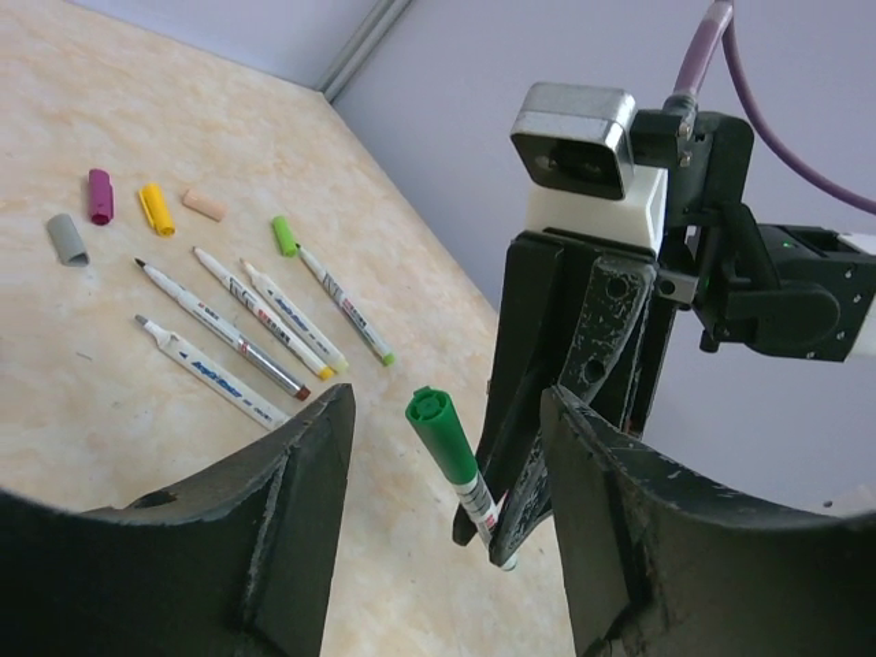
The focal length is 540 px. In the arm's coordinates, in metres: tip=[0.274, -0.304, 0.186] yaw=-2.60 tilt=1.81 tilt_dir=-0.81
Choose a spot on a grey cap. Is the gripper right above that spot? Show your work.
Grey cap: pixel (69, 242)
Spot straight below the gripper: (173, 642)
Error right in the image ≈ -0.148 m
Error up in the image ≈ 0.156 m
Image right, in the arm's axes = (cos(yaw), sin(yaw)) = (cos(-2.60), sin(-2.60)) = (-0.857, -0.516)
Image up, in the arm's axes = (-sin(yaw), cos(yaw)) = (0.516, -0.857)
Move = error right × image right + error up × image up = -0.148 × (-0.857, -0.516) + 0.156 × (0.516, -0.857) = (0.207, -0.057) m
Goal = tip + move = (0.274, -0.304) + (0.207, -0.057) = (0.481, -0.361) m
Distance to move = √(0.207² + (-0.057)²) = 0.215 m
Lined up (within 0.02 m)? 0.215 ≥ 0.02, so no
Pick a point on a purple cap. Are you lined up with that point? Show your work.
Purple cap: pixel (99, 178)
Spot straight below the gripper: (173, 642)
Error right in the image ≈ -0.170 m
Error up in the image ≈ 0.219 m
Image right, in the arm's axes = (cos(yaw), sin(yaw)) = (cos(-2.60), sin(-2.60)) = (-0.857, -0.516)
Image up, in the arm's axes = (-sin(yaw), cos(yaw)) = (0.516, -0.857)
Move = error right × image right + error up × image up = -0.170 × (-0.857, -0.516) + 0.219 × (0.516, -0.857) = (0.259, -0.100) m
Goal = tip + move = (0.274, -0.304) + (0.259, -0.100) = (0.533, -0.404) m
Distance to move = √(0.259² + (-0.100)²) = 0.278 m
Lined up (within 0.02 m)? 0.278 ≥ 0.02, so no
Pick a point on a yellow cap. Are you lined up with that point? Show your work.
Yellow cap: pixel (156, 211)
Spot straight below the gripper: (173, 642)
Error right in the image ≈ -0.134 m
Error up in the image ≈ 0.230 m
Image right, in the arm's axes = (cos(yaw), sin(yaw)) = (cos(-2.60), sin(-2.60)) = (-0.857, -0.516)
Image up, in the arm's axes = (-sin(yaw), cos(yaw)) = (0.516, -0.857)
Move = error right × image right + error up × image up = -0.134 × (-0.857, -0.516) + 0.230 × (0.516, -0.857) = (0.234, -0.128) m
Goal = tip + move = (0.274, -0.304) + (0.234, -0.128) = (0.508, -0.432) m
Distance to move = √(0.234² + (-0.128)²) = 0.267 m
Lined up (within 0.02 m)? 0.267 ≥ 0.02, so no
